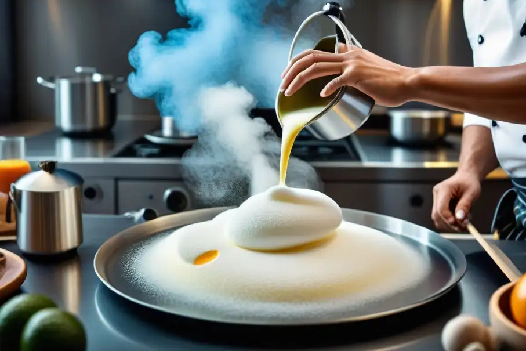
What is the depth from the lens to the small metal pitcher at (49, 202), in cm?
128.6
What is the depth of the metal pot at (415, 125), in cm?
295.5
